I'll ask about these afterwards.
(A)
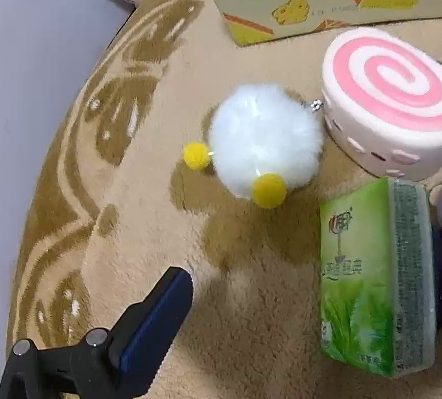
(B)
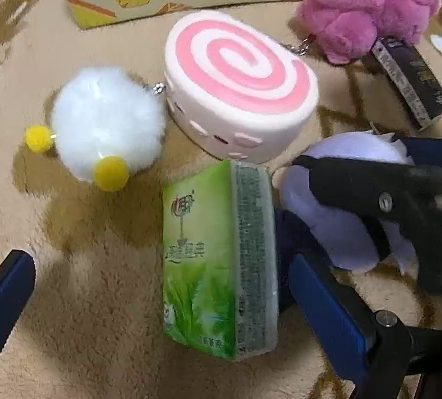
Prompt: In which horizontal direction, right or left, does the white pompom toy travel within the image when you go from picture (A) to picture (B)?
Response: left

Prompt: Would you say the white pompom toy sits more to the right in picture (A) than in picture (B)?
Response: yes

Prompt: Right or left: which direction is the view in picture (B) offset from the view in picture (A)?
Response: right

